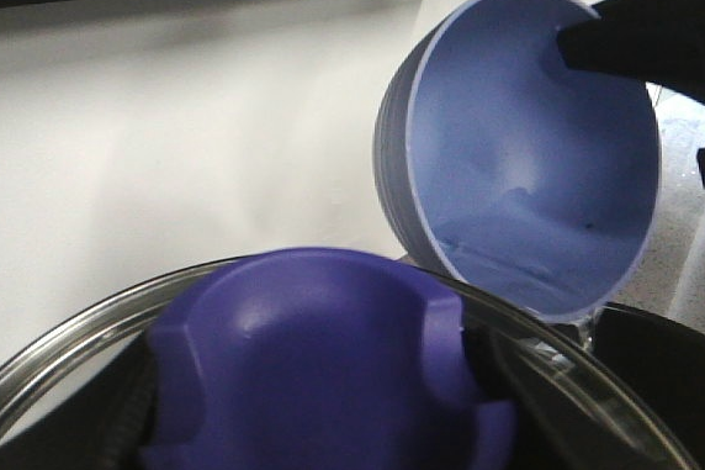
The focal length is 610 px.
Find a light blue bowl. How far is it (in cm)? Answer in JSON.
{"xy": [517, 159], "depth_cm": 33.6}
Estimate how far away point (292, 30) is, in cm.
41.3
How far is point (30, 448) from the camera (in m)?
0.07
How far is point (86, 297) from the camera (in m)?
0.38
